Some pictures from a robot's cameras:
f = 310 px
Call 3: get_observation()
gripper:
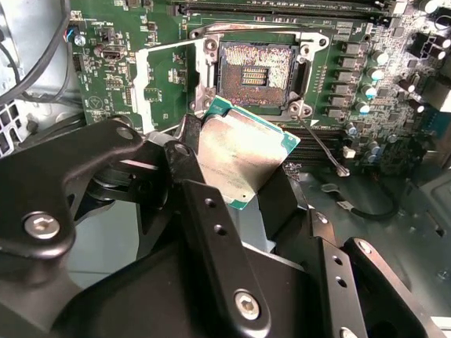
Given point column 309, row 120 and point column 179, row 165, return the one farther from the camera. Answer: Point column 309, row 120
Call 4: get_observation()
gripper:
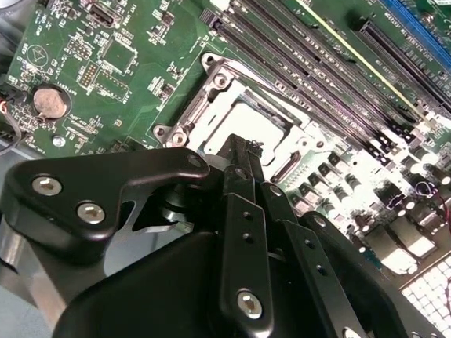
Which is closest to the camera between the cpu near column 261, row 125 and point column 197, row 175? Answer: Point column 197, row 175
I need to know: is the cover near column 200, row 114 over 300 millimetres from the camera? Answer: No
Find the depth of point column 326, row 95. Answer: 199 millimetres
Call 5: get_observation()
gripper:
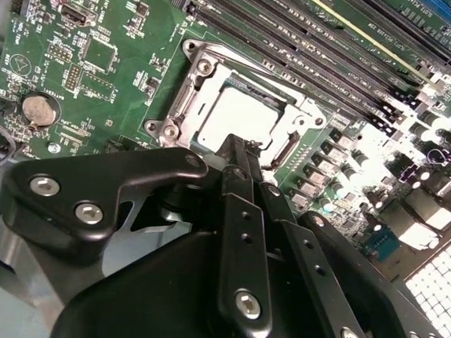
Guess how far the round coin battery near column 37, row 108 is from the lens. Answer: 187 millimetres
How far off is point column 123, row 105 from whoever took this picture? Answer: 195 millimetres
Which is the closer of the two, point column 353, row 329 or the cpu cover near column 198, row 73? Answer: Point column 353, row 329
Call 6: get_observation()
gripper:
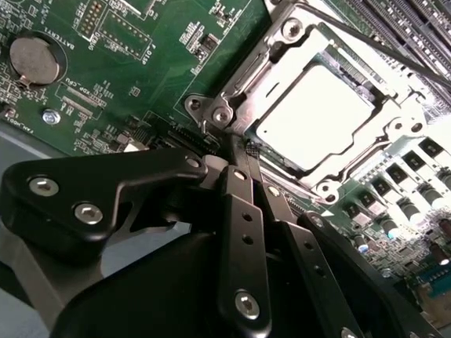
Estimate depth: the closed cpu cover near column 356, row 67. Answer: 135 millimetres
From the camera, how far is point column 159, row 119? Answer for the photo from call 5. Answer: 201 millimetres
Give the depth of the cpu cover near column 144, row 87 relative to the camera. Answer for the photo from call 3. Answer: 252 millimetres
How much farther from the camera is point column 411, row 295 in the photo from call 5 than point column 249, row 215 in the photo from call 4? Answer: 127 millimetres
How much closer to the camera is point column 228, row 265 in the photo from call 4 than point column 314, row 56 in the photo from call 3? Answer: 166 millimetres
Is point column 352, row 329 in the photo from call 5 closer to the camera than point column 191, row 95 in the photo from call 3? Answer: Yes
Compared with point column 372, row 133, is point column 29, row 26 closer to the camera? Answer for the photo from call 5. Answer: Yes
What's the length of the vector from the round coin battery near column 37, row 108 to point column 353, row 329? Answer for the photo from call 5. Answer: 201 millimetres
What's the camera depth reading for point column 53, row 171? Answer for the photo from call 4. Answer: 78 millimetres
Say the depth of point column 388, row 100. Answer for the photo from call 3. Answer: 260 millimetres
